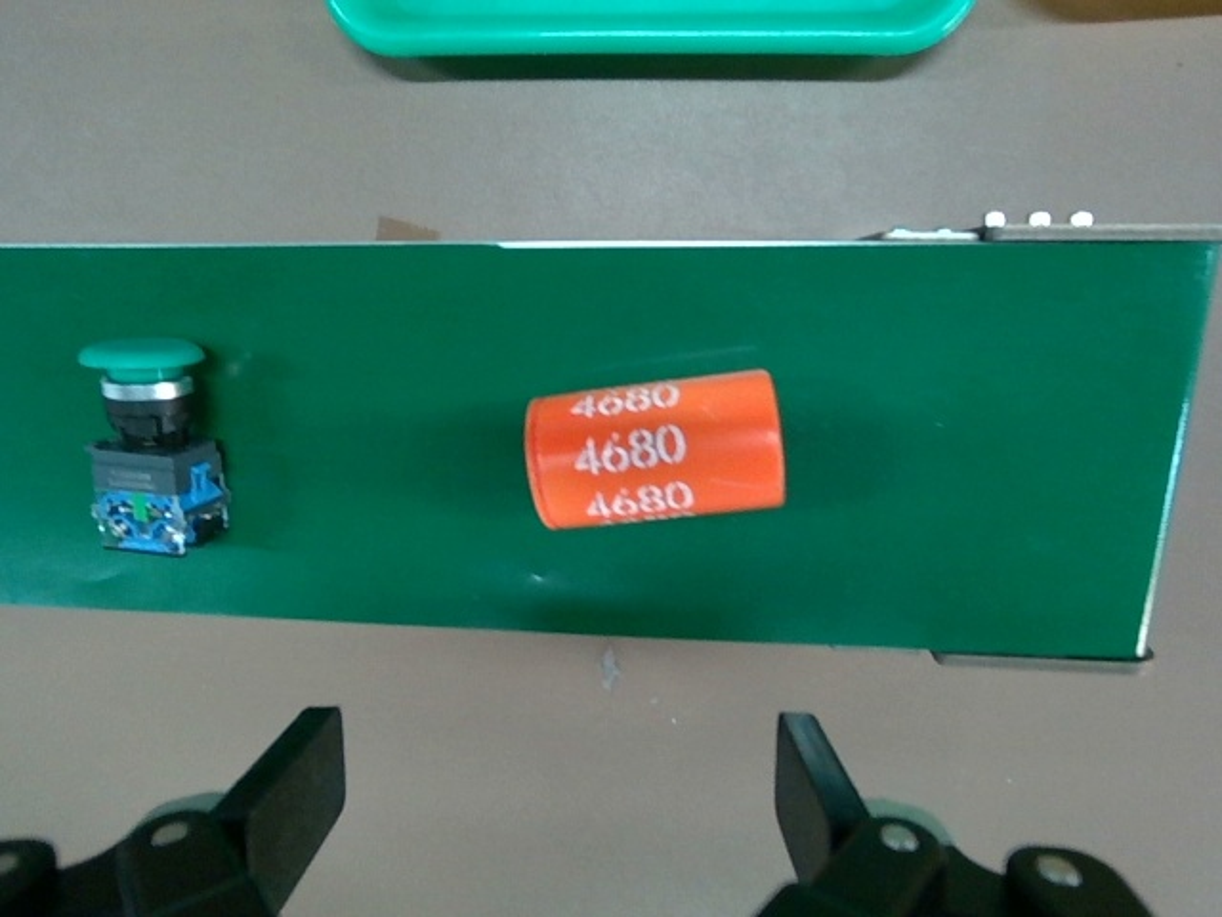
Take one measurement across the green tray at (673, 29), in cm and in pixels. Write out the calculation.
Physical size ≈ 23.5 cm
Edges: (342, 28), (955, 28)
Apparent size = 955 - 342 = 613 px
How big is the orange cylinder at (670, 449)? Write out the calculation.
Physical size ≈ 7.5 cm
Edges: (528, 465), (779, 437)
Apparent size = sqrt((779 - 528)^2 + (465 - 437)^2) = 253 px
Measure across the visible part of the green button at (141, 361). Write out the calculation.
Physical size ≈ 4.5 cm
Edges: (79, 361), (201, 361)
Apparent size = 201 - 79 = 122 px
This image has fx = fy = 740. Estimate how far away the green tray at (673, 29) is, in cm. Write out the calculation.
Distance = focal length * physical size / apparent size = 740 * 23.5 / 613 = 28.4 cm
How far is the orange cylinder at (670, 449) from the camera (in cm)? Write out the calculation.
Distance = focal length * physical size / apparent size = 740 * 7.5 / 253 = 21.9 cm
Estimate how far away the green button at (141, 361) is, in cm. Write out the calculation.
Distance = focal length * physical size / apparent size = 740 * 4.5 / 122 = 27.3 cm
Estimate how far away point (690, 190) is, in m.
0.314
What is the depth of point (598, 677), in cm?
37.0
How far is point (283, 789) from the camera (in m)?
0.123
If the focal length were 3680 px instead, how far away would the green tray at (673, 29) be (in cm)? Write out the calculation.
Distance = focal length * physical size / apparent size = 3680 * 23.5 / 613 = 141.1 cm
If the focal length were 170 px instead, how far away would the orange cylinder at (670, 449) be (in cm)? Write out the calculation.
Distance = focal length * physical size / apparent size = 170 * 7.5 / 253 = 5.0 cm
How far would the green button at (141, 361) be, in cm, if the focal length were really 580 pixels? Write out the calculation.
Distance = focal length * physical size / apparent size = 580 * 4.5 / 122 = 21.4 cm
